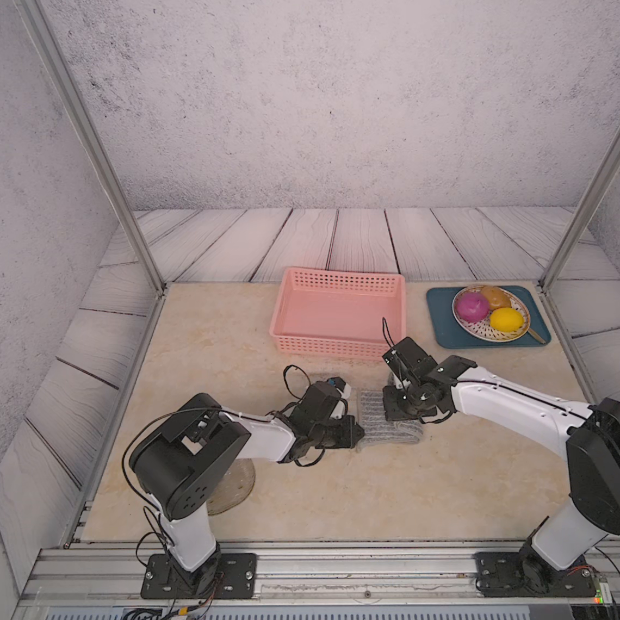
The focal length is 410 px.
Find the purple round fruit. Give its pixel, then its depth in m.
(470, 305), 1.089 m
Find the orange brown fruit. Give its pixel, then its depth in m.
(495, 297), 1.118 m
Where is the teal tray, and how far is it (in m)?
(439, 301), 1.177 m
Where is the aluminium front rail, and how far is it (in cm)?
(407, 576), 75.7 cm
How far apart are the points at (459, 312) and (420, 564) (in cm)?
61.5
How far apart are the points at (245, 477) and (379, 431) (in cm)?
30.3
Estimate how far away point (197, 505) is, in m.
0.50
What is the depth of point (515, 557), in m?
0.76
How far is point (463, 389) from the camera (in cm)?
59.7
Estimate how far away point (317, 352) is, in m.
1.05
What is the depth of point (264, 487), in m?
0.86
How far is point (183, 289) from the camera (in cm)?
125.1
